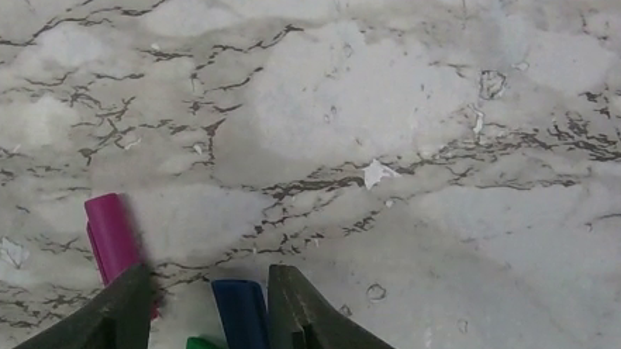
<question>To tow the blue cap near (240,299) farther from the purple pen cap near (109,228), which way should the robot drag it, left or right?</question>
<answer>Right.</answer>
<question>Would denying that the blue cap near (240,299) is to the right of the purple pen cap near (109,228) be a mistake?</question>
<answer>Yes.</answer>
